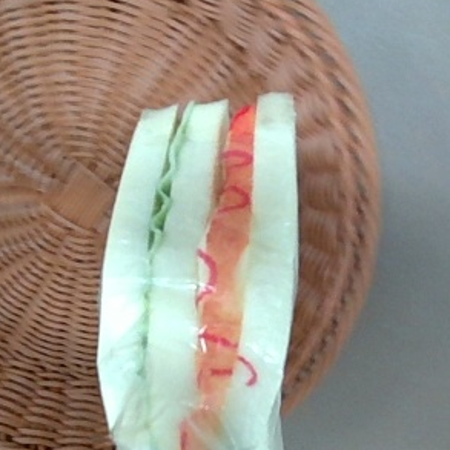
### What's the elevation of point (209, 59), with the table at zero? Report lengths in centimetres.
1.6

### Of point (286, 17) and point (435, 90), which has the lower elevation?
point (435, 90)

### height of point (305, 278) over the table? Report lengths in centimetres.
3.4

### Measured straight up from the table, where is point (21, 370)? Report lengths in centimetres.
1.7

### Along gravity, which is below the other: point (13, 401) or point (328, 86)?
point (13, 401)

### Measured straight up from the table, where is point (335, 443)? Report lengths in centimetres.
0.0

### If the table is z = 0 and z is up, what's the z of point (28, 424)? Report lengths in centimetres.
4.0

